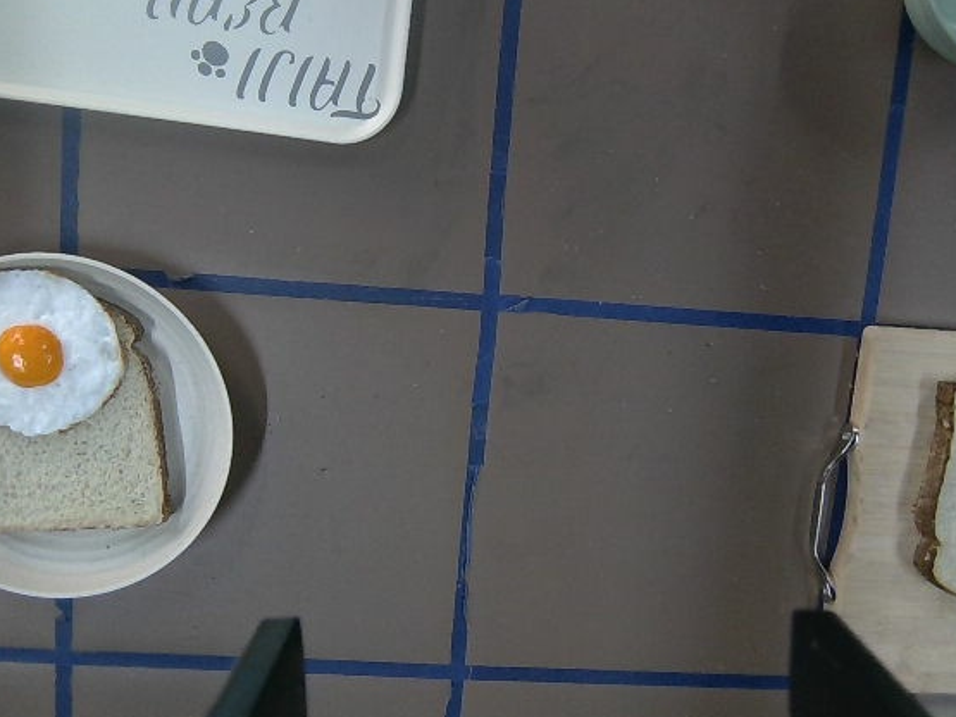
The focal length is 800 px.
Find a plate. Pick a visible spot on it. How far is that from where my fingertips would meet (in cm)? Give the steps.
Where the fingertips would meet: pixel (542, 637), depth: about 16.0 cm
Plate: pixel (86, 562), depth: about 47.4 cm
Ahead = object depth - fingertip depth = 47.4 - 16.0 = 31.4 cm
Right of the fingertips: about -25.1 cm
Down from the fingertips: about 7.4 cm
Straight-line distance = sqrt(ahead^2 + right^2 + down^2) = sqrt(31.4^2 + (-25.1)^2 + 7.4^2) = 40.9 cm
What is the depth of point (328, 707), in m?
0.508
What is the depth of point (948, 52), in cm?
44.1
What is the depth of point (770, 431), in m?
0.503
